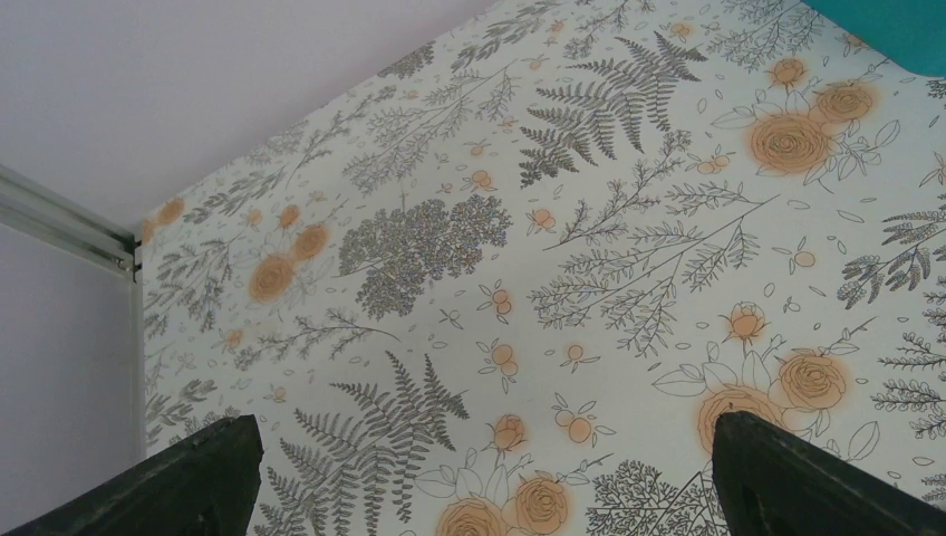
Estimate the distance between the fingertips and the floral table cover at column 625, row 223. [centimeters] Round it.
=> 23 cm
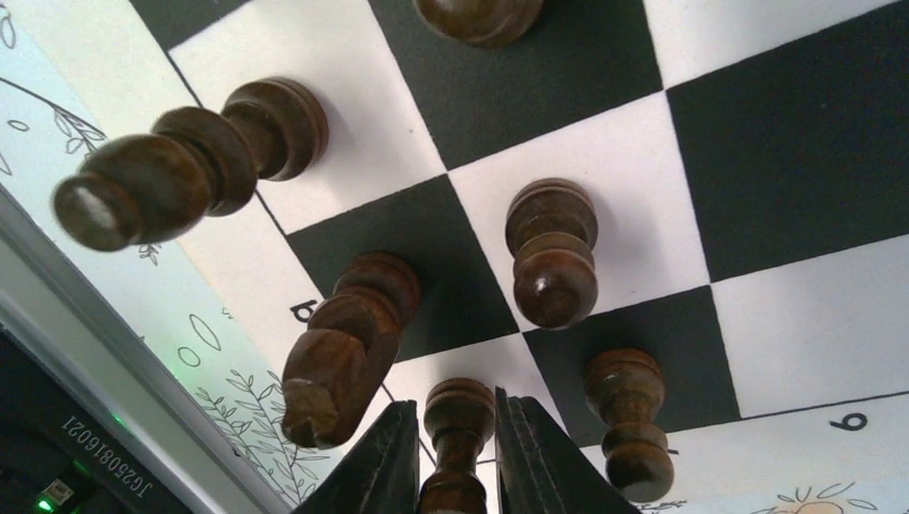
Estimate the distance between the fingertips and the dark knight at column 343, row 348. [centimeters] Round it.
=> 4 cm
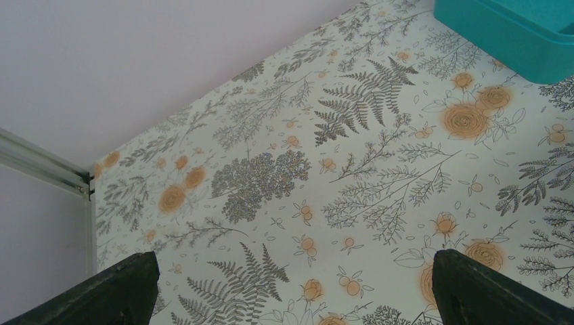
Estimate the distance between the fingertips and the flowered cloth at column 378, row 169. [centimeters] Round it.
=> 24 cm
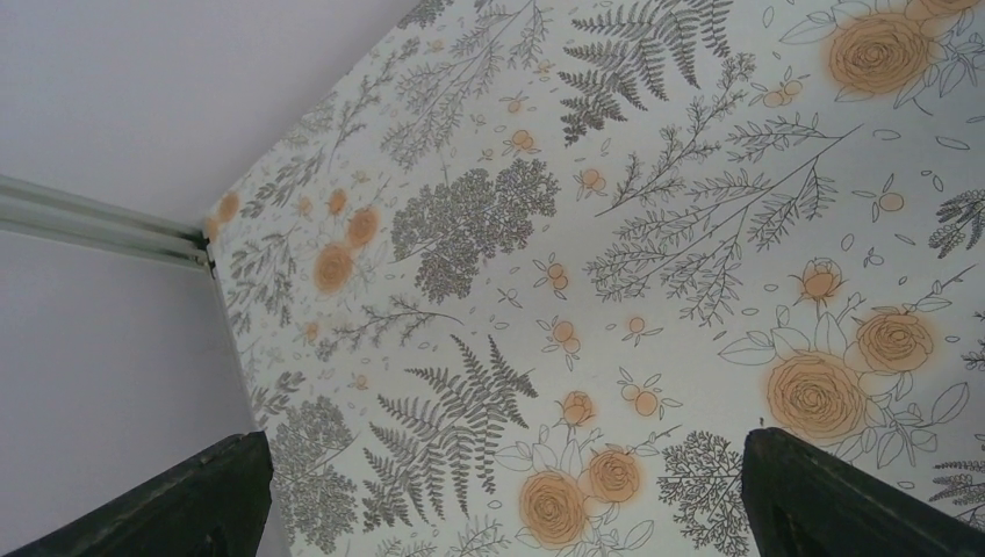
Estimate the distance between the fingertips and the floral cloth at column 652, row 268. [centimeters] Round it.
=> 21 cm
